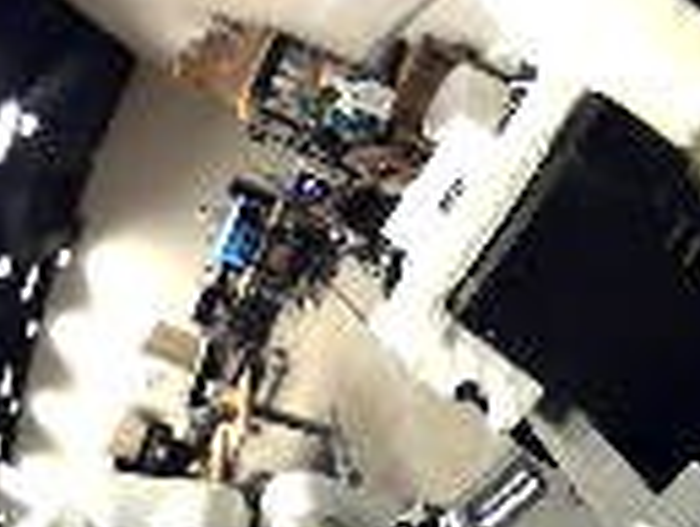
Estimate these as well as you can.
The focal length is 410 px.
depth of pixel <312, 19>: 1.80 m
straight-line distance pixel <132, 105> to pixel <485, 67>: 6.11 m
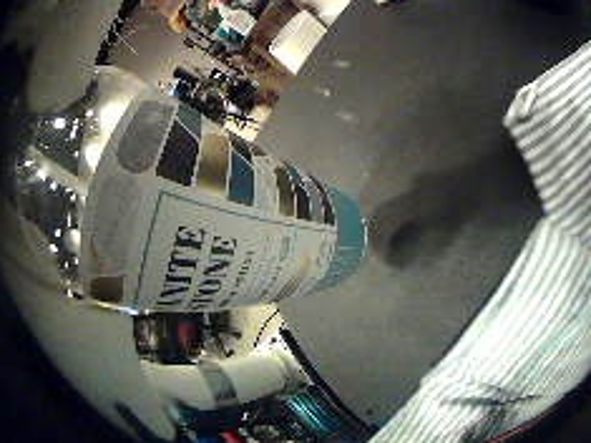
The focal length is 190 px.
depth of pixel <466, 56>: 0.10 m
straight-line distance pixel <476, 270> to pixel <466, 56>: 0.24 m
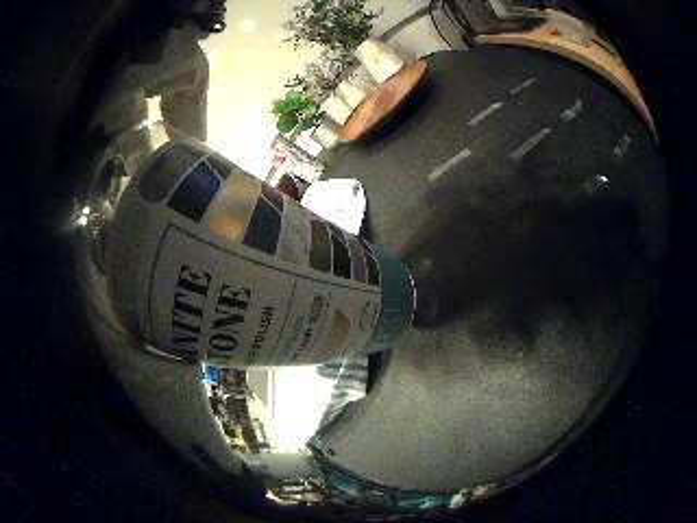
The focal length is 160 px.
depth of pixel <367, 360>: 0.11 m
straight-line distance pixel <260, 144> to pixel <397, 179>: 0.77 m
